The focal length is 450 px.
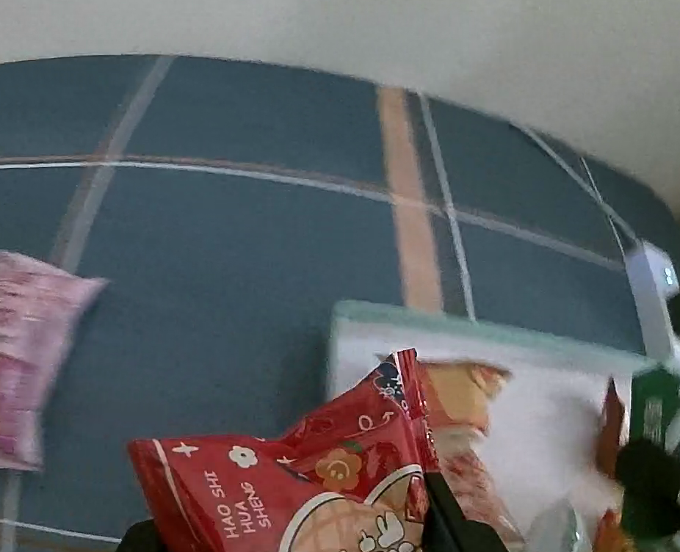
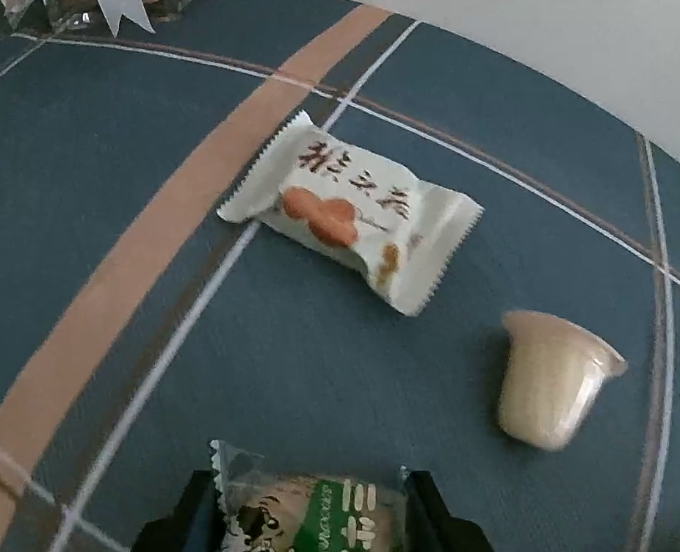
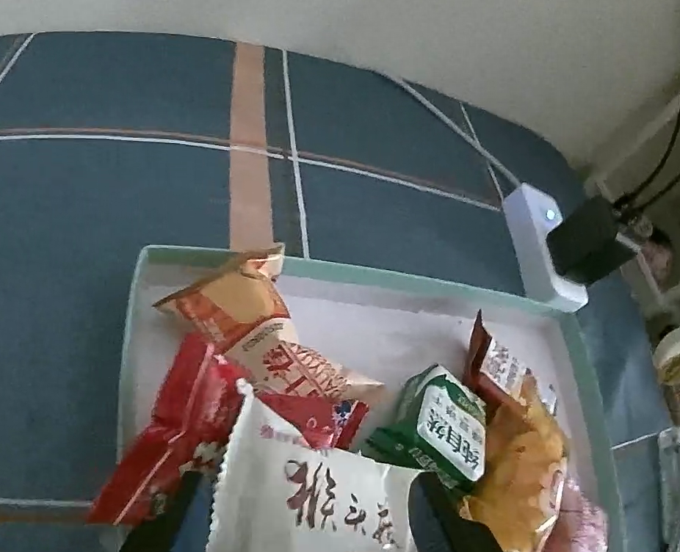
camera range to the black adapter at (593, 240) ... 30 centimetres.
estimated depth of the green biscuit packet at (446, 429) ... 19 centimetres.
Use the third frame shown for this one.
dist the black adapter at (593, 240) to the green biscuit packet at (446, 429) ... 21 centimetres.
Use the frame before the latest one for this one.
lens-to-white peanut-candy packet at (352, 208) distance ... 16 centimetres.
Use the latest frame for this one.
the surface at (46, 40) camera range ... 29 centimetres.
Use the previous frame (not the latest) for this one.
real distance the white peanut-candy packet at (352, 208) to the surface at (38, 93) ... 21 centimetres.
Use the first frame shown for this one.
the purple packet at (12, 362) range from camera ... 15 centimetres.
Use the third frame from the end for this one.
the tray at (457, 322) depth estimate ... 23 centimetres.
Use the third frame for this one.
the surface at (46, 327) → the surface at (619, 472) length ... 40 centimetres.
